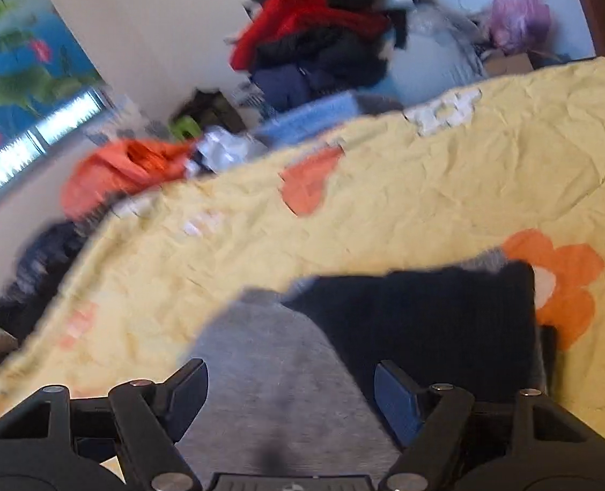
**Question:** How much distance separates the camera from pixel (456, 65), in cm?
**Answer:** 141.2

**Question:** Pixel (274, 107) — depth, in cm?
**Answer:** 153.1

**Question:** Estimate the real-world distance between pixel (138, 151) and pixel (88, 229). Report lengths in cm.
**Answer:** 28.1

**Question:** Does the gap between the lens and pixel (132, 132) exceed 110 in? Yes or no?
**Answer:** No.

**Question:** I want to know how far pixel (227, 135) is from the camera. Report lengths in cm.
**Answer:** 80.5

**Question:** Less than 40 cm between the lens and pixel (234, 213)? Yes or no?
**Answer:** No.

